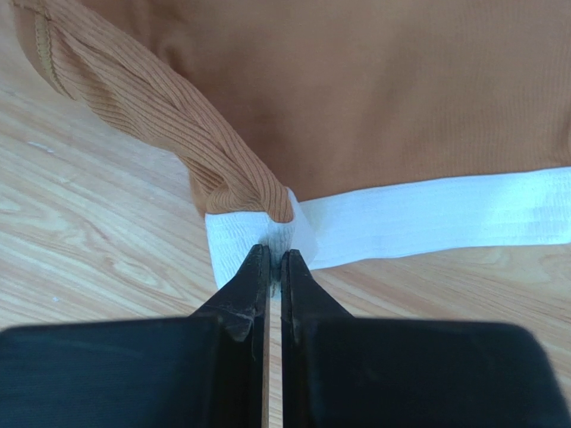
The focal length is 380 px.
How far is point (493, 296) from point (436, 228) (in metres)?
0.05

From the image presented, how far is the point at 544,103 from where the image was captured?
0.564ft

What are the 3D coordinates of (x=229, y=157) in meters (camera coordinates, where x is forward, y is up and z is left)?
(0.136, 0.020, 0.020)

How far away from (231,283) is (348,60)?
11.8 centimetres

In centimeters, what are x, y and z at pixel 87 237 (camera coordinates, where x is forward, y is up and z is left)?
(20.1, -1.2, 10.5)

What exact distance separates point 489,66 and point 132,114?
0.15 metres

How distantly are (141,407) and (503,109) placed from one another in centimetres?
19.1

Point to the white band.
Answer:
(450,219)

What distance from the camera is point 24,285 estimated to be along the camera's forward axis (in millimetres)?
210

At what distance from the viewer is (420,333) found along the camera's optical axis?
0.03 meters

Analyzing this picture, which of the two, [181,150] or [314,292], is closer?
[314,292]

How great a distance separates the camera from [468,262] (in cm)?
19.9

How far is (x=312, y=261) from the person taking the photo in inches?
7.59

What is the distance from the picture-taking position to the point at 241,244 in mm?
147

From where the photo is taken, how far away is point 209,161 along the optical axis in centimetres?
13.6

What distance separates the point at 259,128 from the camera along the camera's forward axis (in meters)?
0.18

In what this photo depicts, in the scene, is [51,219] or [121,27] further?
[51,219]

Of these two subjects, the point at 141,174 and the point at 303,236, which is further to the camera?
the point at 141,174
